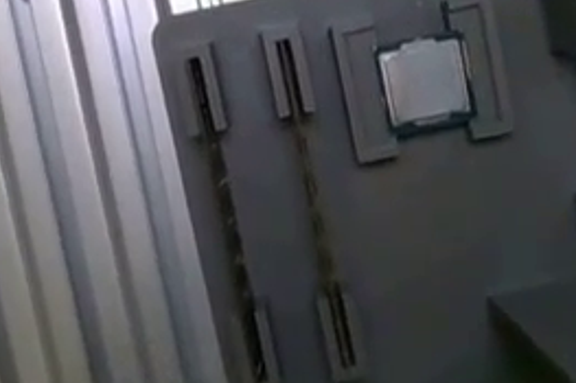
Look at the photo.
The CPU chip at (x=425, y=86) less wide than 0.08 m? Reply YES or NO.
YES.
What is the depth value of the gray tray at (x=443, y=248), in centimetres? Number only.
36.1
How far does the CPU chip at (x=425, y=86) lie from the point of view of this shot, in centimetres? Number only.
34.4
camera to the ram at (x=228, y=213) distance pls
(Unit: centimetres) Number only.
36.1
